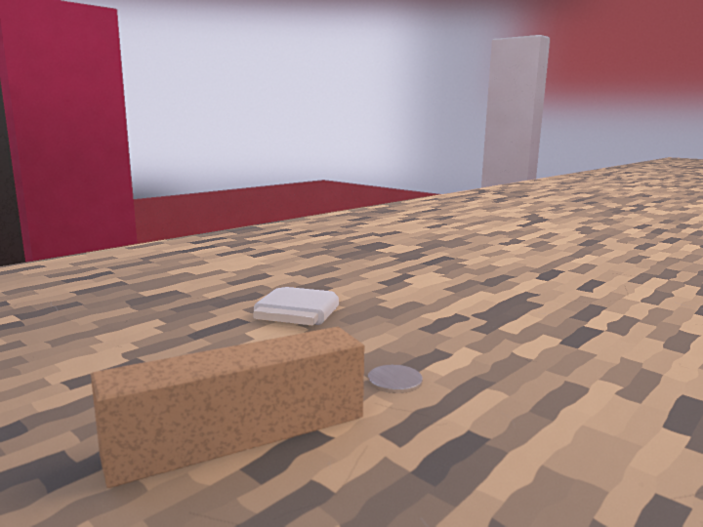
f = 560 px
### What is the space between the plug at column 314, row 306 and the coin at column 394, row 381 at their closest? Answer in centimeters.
5.6 centimetres

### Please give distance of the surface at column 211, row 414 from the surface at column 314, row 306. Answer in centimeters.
12.5 centimetres

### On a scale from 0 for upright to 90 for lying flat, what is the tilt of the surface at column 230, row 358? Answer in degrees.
90°

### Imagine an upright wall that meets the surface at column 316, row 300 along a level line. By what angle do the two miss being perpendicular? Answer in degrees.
0°

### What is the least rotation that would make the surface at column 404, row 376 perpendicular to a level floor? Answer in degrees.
90°

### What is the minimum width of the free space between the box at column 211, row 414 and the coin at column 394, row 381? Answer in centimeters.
1.6 centimetres

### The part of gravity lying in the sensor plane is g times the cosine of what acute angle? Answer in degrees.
15°

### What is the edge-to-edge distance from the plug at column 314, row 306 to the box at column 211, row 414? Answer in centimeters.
7.1 centimetres

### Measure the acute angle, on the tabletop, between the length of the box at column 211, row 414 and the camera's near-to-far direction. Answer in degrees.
61°

